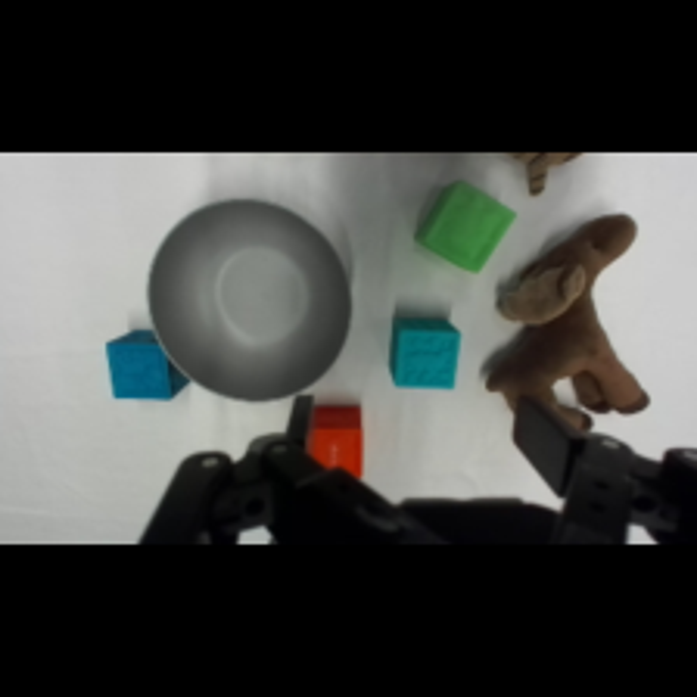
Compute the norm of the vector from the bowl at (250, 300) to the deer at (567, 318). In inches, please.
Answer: Straight line: 11.9 inches.
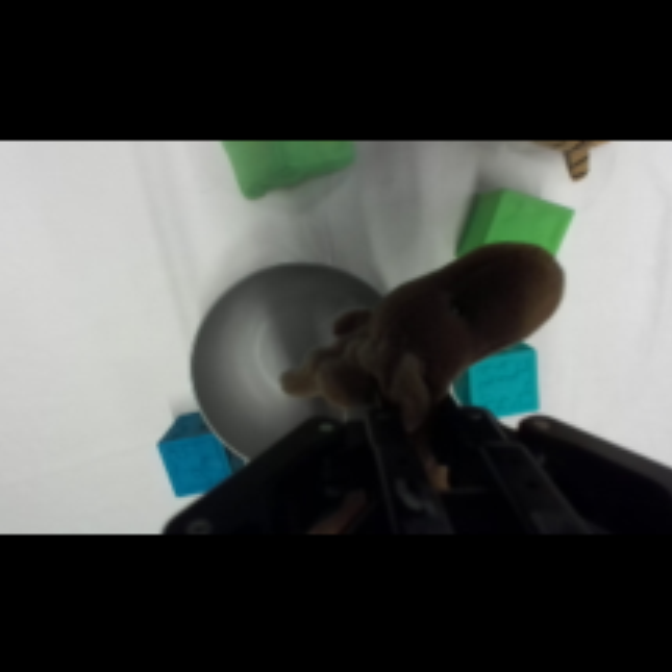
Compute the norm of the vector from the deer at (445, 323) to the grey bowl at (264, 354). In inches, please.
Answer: Straight line: 9.8 inches.
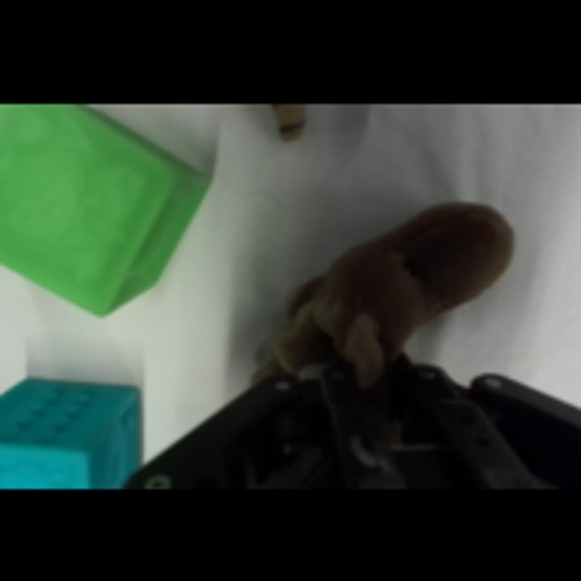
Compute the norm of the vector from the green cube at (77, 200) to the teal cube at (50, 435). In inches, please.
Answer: Straight line: 3.6 inches.
